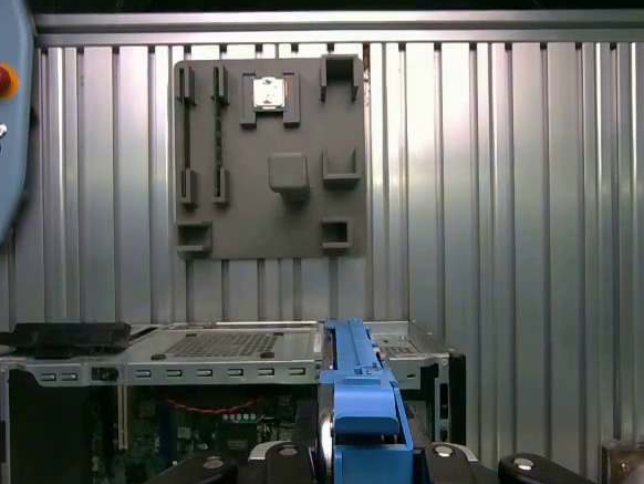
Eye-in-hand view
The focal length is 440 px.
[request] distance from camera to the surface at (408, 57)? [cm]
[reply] 49.0 cm
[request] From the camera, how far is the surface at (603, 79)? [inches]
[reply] 19.3 in
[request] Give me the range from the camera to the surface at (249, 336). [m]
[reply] 0.397 m
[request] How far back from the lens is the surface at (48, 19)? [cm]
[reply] 49.0 cm
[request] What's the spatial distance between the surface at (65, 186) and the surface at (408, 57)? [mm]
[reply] 408 mm
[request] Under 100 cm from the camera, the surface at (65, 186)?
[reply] Yes
